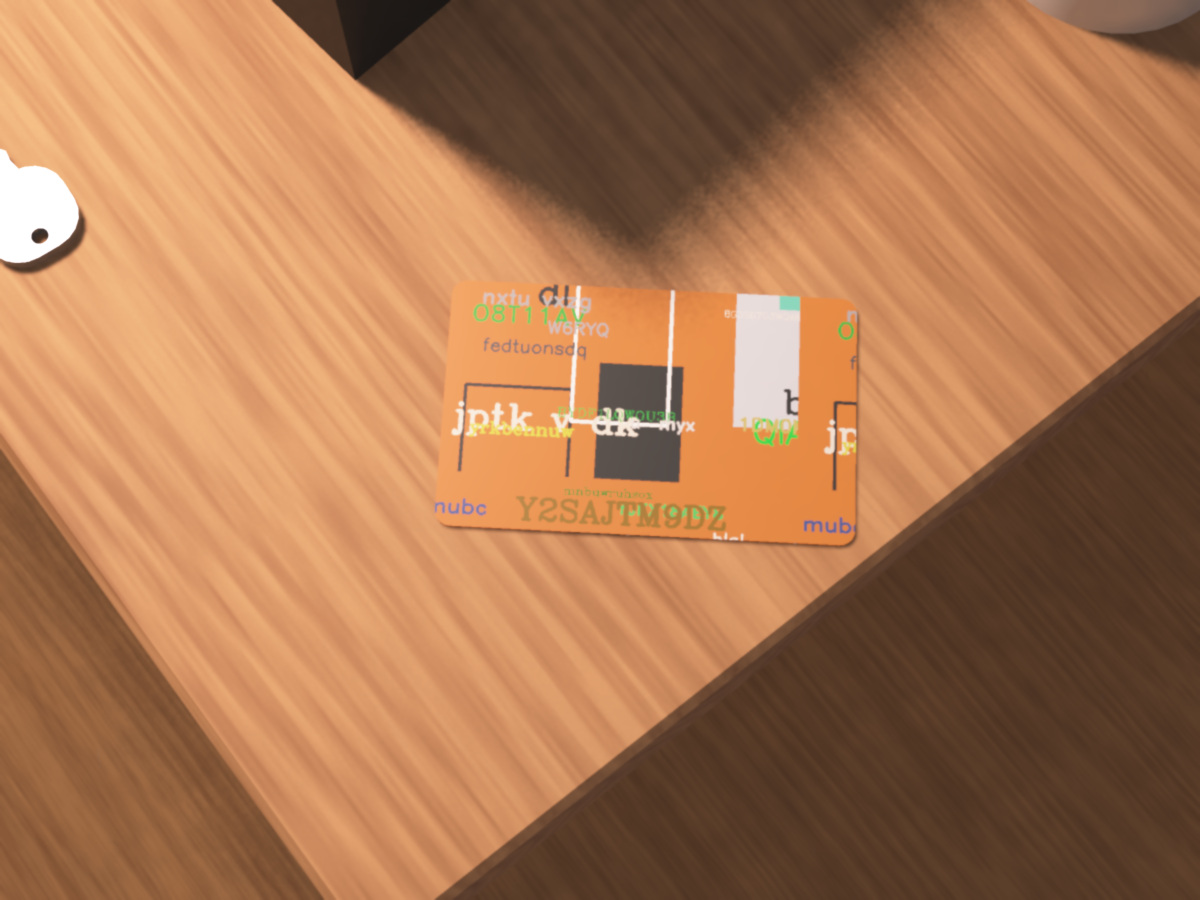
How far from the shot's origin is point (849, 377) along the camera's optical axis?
0.379 metres

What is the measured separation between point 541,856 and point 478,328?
2.378 feet

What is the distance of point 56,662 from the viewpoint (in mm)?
1088

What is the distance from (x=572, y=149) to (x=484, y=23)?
37 mm

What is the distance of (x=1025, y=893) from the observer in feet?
3.453

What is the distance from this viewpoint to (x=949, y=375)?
380 mm

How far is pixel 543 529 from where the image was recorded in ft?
1.208

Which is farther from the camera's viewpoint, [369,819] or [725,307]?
[725,307]

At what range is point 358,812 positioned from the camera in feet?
1.155

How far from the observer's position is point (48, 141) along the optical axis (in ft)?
1.292

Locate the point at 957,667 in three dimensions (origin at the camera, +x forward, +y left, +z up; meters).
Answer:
(1.091, -0.216, -0.131)

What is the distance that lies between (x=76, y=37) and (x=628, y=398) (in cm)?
14.9

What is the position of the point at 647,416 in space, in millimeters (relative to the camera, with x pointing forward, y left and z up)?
(376, -10, 7)

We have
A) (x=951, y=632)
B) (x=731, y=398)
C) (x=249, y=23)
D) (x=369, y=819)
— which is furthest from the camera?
(x=951, y=632)

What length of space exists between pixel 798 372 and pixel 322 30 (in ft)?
0.415

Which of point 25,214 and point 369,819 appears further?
point 25,214

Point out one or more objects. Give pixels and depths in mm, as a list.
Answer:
- card (649,413): 376 mm

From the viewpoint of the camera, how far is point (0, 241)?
0.383 meters
